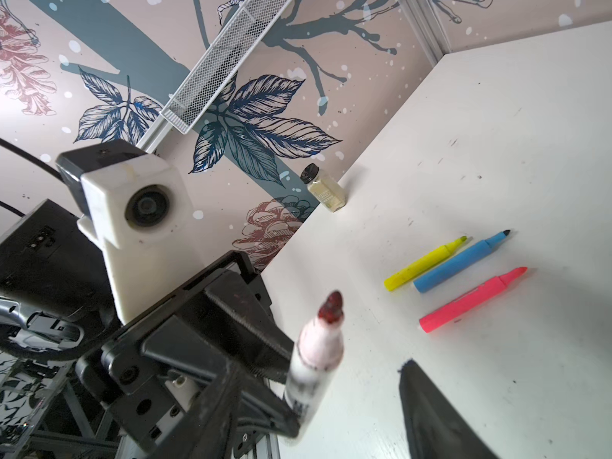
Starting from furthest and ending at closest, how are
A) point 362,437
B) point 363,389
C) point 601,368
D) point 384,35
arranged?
point 384,35, point 363,389, point 362,437, point 601,368

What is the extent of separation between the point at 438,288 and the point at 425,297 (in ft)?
0.061

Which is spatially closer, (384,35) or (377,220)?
(377,220)

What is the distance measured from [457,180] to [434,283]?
0.523 feet

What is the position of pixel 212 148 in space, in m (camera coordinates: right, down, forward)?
(-0.215, -0.177, 0.609)

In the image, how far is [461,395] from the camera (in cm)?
23.7

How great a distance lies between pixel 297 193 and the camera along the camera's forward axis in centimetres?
70.1

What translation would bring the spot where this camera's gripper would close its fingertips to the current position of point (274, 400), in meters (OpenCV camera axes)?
(-0.017, 0.016, 0.012)

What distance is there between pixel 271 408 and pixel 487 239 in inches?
11.33

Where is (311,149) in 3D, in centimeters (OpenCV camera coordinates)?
(1.6, -19.5, 66.5)

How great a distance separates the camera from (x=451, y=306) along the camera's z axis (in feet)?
0.903

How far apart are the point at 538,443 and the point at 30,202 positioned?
0.859 m

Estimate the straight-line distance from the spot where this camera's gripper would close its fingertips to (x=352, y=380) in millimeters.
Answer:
276

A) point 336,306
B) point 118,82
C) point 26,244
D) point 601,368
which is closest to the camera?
point 336,306

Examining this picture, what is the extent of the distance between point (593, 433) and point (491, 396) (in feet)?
0.205

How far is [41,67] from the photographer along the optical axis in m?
0.493

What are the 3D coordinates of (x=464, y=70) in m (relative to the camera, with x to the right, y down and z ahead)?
(0.321, -0.300, 0.496)

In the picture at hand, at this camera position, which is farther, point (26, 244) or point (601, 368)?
point (601, 368)

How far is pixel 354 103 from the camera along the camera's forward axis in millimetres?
647

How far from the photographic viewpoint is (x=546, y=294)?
227 mm

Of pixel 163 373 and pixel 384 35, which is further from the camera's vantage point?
pixel 384 35

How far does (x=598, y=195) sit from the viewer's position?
0.234 m

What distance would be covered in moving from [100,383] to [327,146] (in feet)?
2.058

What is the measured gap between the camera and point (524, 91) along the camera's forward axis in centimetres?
36.0

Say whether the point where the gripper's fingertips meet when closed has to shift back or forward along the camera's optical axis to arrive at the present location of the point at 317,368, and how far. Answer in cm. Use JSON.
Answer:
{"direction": "back", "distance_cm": 1.9}

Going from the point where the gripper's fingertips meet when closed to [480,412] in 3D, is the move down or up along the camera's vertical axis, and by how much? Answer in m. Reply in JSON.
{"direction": "down", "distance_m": 0.102}

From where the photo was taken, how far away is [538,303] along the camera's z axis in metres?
0.227
